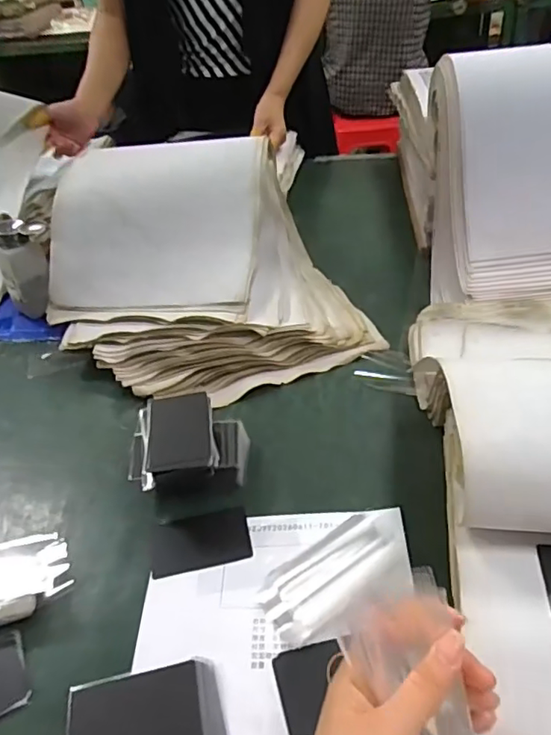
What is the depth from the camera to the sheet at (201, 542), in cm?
48.5
